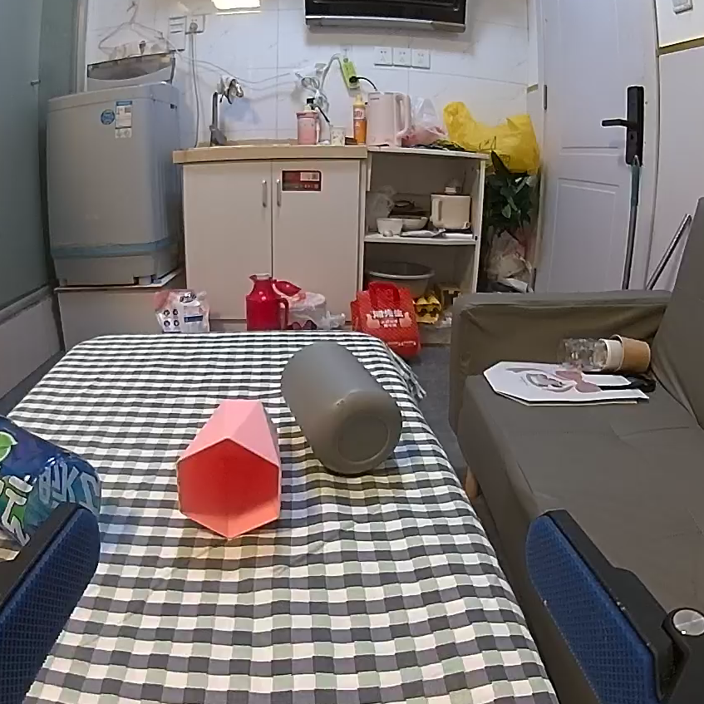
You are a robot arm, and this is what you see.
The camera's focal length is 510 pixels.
If the robot finishes with the pink cup seen at (x=230, y=480) and moves on to the bottle seen at (x=18, y=480), is its sideways motion in the image to the right or left?
Answer: left
Sorting the grey cup seen at (x=344, y=411) and the bottle seen at (x=18, y=480) by pixel x in descending order, which comes first, the bottle seen at (x=18, y=480) or the grey cup seen at (x=344, y=411)?
Answer: the grey cup
Trimming a strip off just one side edge, which side, right or left, would you crop to cut out the pink cup seen at (x=230, y=480) but keep the grey cup seen at (x=344, y=411)?
Answer: left
